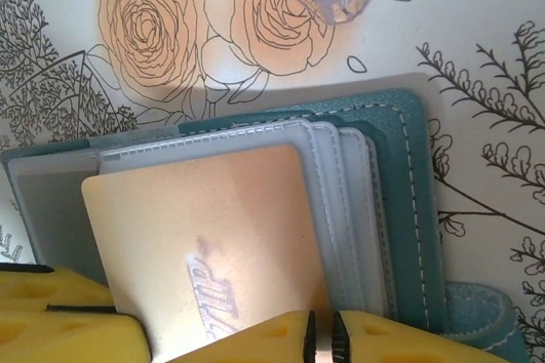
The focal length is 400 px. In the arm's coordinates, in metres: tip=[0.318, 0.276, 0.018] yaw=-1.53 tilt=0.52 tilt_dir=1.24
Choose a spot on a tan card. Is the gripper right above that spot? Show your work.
Tan card: at (207, 244)
Spot straight below the gripper: (328, 327)
Gap right in the image ≈ -0.026 m
Gap up in the image ≈ 0.019 m
Image right, in the arm's axes = (cos(yaw), sin(yaw)) = (cos(-1.53), sin(-1.53)) = (0.041, -0.999)
Image up, in the arm's axes = (-sin(yaw), cos(yaw)) = (0.999, 0.041)
Move = gap right × image right + gap up × image up = -0.026 × (0.041, -0.999) + 0.019 × (0.999, 0.041) = (0.018, 0.027) m
New position = tip + move = (0.318, 0.276) + (0.018, 0.027) = (0.336, 0.303) m
Length of the move = √(0.018² + 0.027²) = 0.032 m
Lined up (within 0.02 m)? 0.032 ≥ 0.02, so no
